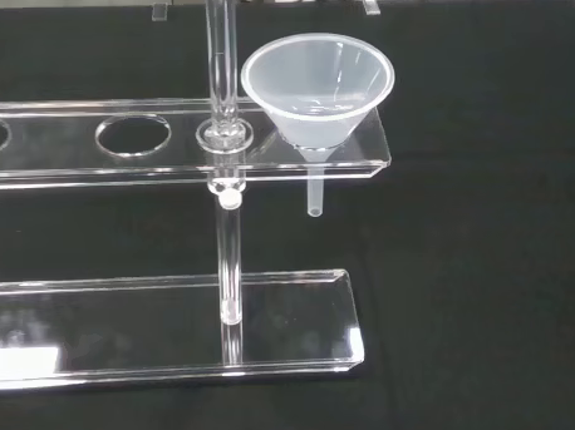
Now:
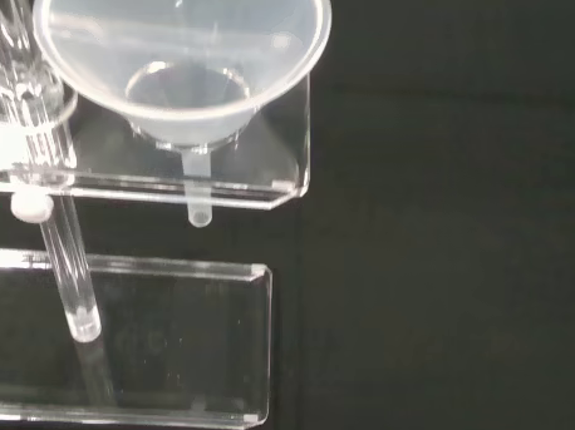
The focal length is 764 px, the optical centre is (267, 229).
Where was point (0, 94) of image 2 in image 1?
[211, 136]
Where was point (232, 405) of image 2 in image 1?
[338, 353]
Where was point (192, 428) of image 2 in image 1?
[314, 371]
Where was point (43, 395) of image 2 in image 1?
[209, 360]
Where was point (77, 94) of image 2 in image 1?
[250, 132]
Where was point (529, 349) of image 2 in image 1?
[535, 304]
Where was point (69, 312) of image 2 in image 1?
[225, 298]
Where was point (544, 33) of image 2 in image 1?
[509, 107]
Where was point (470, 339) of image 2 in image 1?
[493, 302]
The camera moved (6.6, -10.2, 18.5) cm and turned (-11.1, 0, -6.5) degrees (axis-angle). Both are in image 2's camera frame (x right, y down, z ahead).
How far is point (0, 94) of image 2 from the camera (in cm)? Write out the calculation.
Match in image 1: (211, 136)
Lens distortion: small
Corrected for the turn = (211, 136) rotated by (11.1, 0, 6.5) degrees = (229, -26)
Parallax in x = 229 - 0 = 229 px
Pixels from centre = 229 - 267 = -38 px
Depth = (focal length × move right - pixels from centre × move ahead) / parallax = (764 × 6.6 - (-38) × 18.5) / 229 = (5042.4 - (-703)) / 229 = 5745.4 / 229 = 25.1 cm
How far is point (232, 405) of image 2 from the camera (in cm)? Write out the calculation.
Match in image 1: (338, 353)
Lens distortion: small
Corrected for the turn = (338, 353) rotated by (11.1, 0, 6.5) degrees = (331, 211)
Parallax in y = 211 - 405 = -194 px
Pixels from centre = 211 - 229 = -18 px
Depth = (focal length × move down - pixels from centre × move ahead) / parallax = (764 × (-10.2) - (-18) × 18.5) / (-194) = (-7792.8 - (-333)) / (-194) = -7459.8 / (-194) = 38.5 cm
